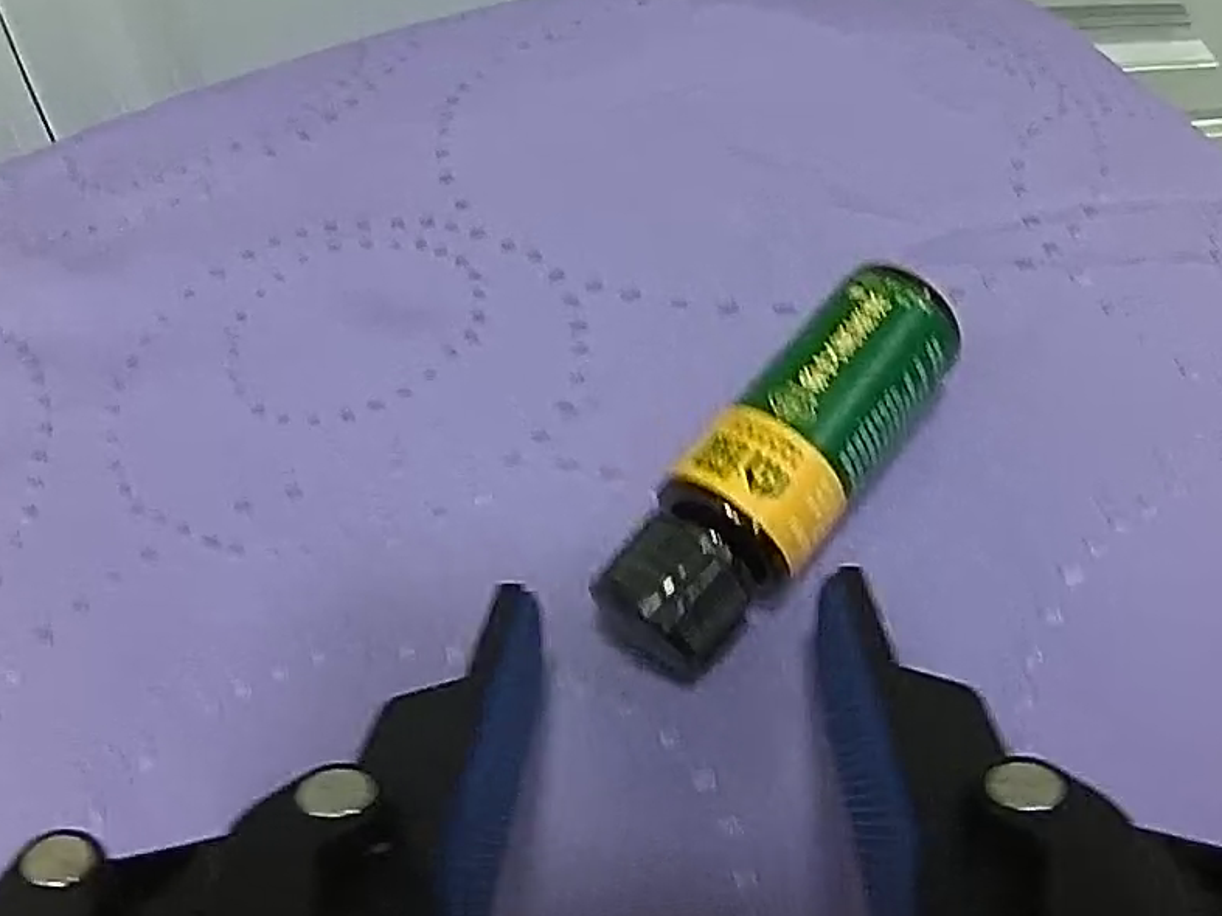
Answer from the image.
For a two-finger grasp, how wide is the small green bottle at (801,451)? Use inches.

Around 0.9 inches across.

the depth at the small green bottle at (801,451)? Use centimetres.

Maybe 13.4 centimetres.

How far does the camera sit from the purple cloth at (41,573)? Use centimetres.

15.0 centimetres.

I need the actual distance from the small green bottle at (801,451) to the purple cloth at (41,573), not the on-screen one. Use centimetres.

Roughly 14.3 centimetres.

